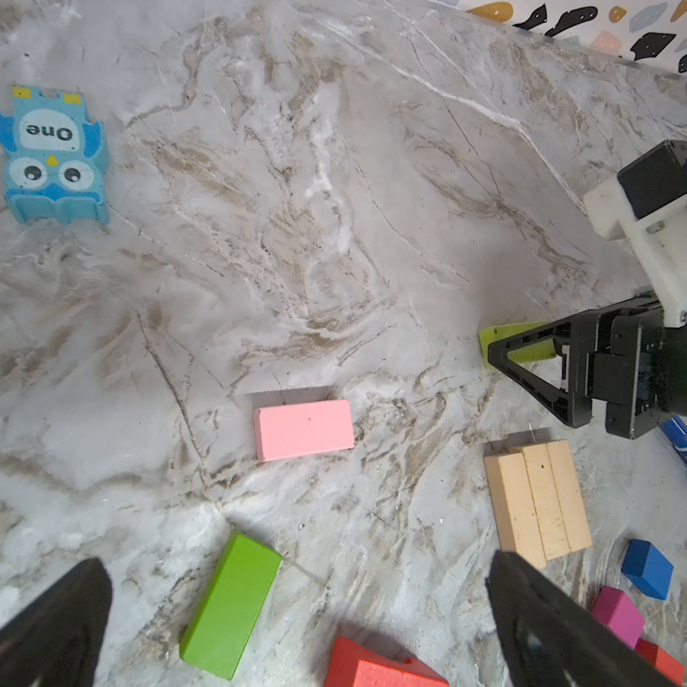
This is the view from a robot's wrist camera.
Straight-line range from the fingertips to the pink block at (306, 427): 14 cm.
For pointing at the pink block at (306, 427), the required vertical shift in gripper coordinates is down.
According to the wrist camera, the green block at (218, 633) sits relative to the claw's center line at 12 cm down.
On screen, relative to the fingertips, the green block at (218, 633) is lower.
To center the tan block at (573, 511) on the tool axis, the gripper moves 21 cm right and 14 cm down.
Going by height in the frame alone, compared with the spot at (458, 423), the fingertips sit lower.
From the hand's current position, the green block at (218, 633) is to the left.
